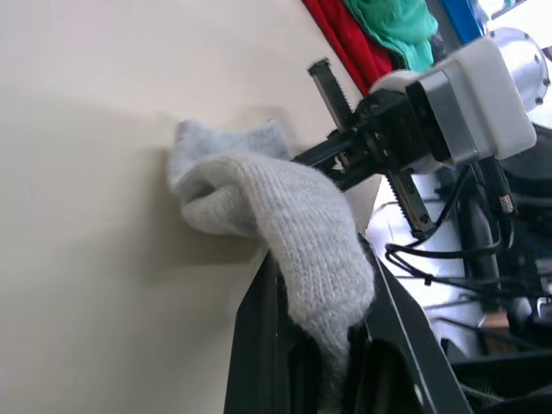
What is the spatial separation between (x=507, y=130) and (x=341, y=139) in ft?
0.239

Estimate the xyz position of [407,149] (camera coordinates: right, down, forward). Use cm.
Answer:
(6.3, -2.7, 16.2)

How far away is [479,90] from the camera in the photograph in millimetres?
125

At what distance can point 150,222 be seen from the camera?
130 mm

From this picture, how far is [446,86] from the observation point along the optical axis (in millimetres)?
131

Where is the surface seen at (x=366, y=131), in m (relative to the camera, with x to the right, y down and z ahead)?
(0.045, -0.037, 0.168)

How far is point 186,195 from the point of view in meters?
0.112

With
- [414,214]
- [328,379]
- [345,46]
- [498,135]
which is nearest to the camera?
[328,379]

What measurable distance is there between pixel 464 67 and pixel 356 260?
10.3 centimetres

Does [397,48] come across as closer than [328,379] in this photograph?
No

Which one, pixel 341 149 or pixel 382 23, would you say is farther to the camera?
pixel 382 23

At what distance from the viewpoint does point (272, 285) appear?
0.203 ft

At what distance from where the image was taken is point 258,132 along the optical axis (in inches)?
6.80

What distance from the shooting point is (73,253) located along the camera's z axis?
0.369ft

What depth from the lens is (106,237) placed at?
11.9cm

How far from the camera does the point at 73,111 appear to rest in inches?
4.82

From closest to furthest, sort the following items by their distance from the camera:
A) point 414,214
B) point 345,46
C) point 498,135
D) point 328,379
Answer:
point 328,379
point 498,135
point 414,214
point 345,46

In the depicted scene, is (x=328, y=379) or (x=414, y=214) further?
(x=414, y=214)

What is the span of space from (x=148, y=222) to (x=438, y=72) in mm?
128

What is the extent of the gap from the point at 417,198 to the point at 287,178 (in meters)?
0.141

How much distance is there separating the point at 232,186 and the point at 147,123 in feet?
0.257

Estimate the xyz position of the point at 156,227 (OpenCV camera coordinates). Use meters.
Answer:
(-0.046, 0.008, 0.131)

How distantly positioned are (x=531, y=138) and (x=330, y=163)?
0.085 m
